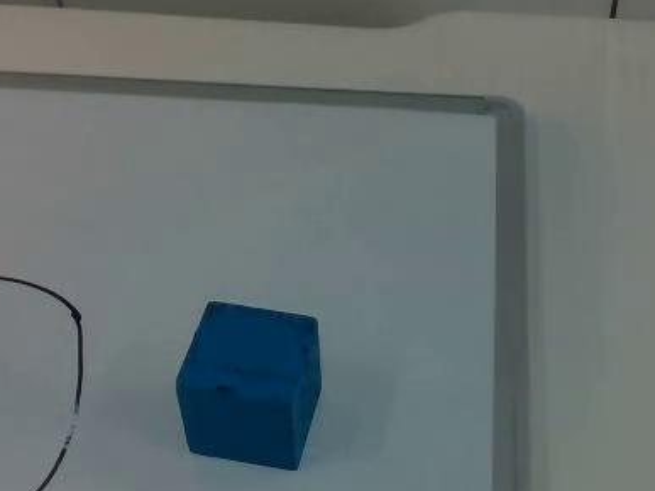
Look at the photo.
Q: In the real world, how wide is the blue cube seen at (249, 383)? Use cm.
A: 6 centimeters
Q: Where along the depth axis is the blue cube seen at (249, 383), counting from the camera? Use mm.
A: 425 millimeters
